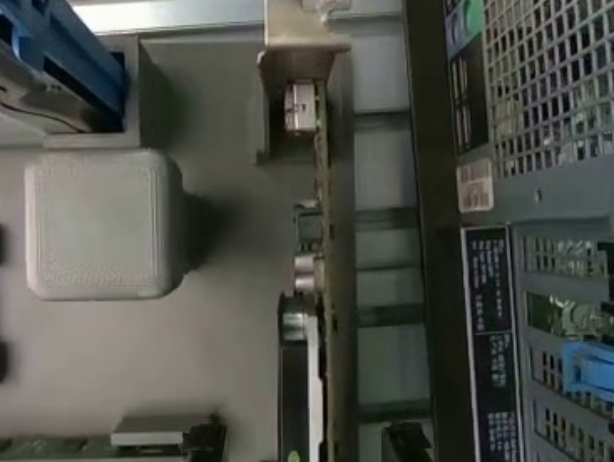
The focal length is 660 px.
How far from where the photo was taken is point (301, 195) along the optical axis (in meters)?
0.268

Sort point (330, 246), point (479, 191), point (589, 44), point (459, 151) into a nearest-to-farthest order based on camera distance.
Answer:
point (589, 44) → point (330, 246) → point (479, 191) → point (459, 151)

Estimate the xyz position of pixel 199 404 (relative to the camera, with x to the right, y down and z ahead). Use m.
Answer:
(-0.043, 0.070, 0.264)

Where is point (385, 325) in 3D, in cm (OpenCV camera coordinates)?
(3.2, 3.9, 27.3)

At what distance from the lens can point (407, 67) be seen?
25.7 cm

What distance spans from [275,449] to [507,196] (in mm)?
137

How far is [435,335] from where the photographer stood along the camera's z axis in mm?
256

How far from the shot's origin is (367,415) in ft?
0.893

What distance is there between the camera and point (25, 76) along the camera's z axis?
0.506 feet

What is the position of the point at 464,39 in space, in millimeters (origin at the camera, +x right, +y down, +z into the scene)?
(56, -68, 237)

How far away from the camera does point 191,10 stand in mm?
270

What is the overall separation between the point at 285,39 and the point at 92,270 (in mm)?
65

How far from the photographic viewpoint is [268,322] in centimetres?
26.6

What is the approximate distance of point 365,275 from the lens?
272 mm

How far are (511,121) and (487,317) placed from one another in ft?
0.283

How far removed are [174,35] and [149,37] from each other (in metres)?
0.011

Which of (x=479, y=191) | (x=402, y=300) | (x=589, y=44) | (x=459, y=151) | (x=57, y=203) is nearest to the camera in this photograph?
(x=57, y=203)

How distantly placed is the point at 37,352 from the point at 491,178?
187 millimetres

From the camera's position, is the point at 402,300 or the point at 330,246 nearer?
the point at 330,246

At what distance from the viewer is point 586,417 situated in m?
0.176

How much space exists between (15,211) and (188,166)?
0.072 m

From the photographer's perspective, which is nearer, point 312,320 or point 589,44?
point 589,44

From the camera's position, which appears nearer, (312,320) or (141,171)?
(141,171)
